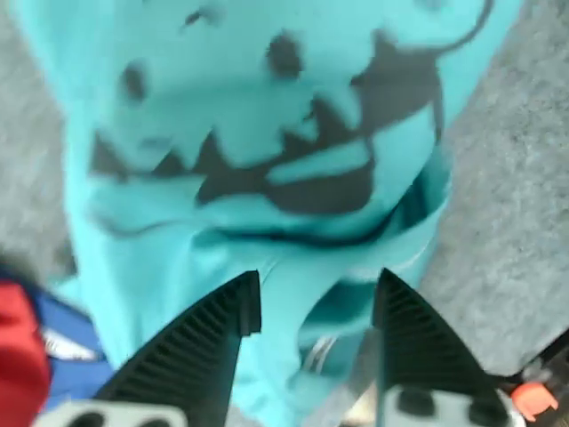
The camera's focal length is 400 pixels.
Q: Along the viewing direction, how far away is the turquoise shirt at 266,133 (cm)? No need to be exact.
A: 17cm
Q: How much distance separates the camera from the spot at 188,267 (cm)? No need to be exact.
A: 18cm
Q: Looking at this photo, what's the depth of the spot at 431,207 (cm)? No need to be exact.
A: 18cm
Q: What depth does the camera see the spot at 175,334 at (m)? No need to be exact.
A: 0.10m
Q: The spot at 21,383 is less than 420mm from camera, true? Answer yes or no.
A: yes
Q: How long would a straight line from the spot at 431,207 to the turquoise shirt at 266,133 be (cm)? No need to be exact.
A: 8cm
